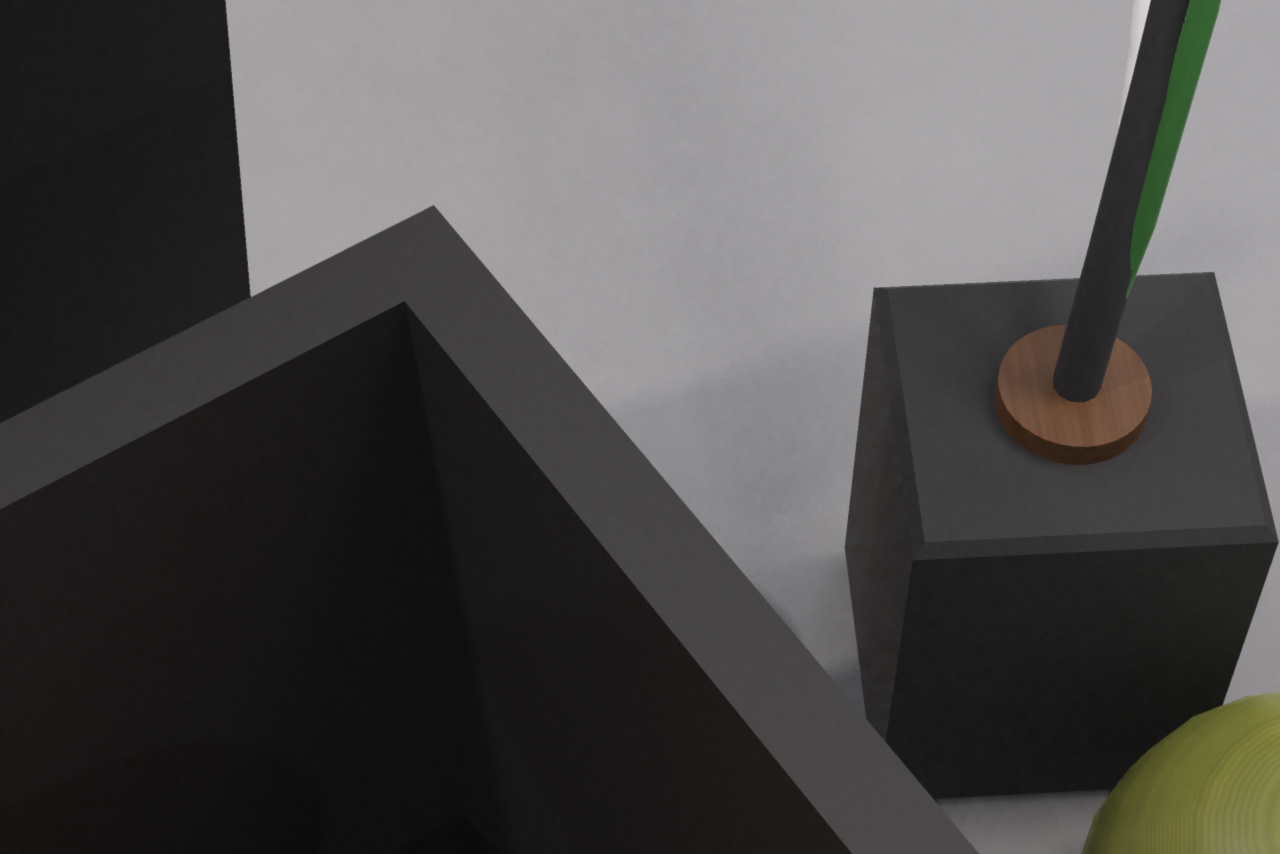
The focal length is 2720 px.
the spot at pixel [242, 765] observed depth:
40.2 cm.
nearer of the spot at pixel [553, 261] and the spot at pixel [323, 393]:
The spot at pixel [323, 393].
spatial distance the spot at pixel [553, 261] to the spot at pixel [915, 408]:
14.5 cm.
